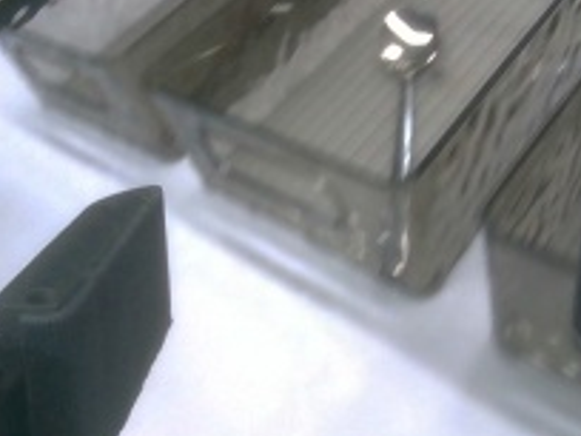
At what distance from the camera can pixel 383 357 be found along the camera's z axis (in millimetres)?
254

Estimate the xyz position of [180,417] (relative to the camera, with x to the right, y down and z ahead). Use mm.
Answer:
(-45, 82, 262)

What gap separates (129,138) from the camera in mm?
375

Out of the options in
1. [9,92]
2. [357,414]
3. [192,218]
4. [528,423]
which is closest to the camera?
[528,423]

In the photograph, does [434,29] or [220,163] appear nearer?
[220,163]

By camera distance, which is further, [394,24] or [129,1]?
[129,1]

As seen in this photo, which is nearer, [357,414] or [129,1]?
[357,414]

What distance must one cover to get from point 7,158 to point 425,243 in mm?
300

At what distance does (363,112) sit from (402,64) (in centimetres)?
3.7

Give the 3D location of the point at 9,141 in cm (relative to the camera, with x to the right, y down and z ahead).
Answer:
(-19.0, -5.3, 42.5)

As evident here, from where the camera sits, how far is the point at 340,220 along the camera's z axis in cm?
25.5

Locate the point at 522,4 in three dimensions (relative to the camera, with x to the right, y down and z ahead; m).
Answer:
(0.144, -0.133, 0.371)

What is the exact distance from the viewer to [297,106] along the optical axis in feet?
1.20

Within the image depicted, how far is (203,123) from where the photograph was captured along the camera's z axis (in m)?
0.28

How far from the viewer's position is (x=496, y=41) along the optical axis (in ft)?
1.17

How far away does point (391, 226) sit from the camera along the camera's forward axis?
23.0cm

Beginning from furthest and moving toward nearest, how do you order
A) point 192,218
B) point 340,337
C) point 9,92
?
point 9,92 → point 192,218 → point 340,337

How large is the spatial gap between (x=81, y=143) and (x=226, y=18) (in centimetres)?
13.9

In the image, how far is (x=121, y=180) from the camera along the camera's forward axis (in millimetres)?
367

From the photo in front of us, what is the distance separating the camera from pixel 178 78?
0.32m

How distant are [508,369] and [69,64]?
0.27 m

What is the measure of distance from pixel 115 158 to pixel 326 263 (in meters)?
0.17

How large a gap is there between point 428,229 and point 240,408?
0.347ft
